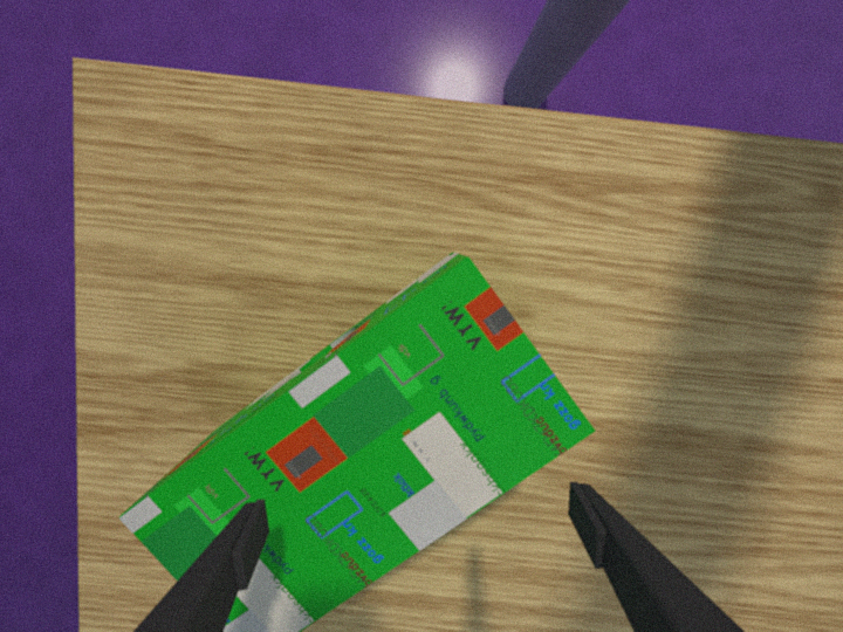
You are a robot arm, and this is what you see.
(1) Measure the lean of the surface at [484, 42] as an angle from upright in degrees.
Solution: 90
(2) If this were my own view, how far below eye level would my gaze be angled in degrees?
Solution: 81
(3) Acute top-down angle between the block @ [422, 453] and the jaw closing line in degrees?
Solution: 34
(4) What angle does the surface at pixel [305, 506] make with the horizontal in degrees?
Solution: 0
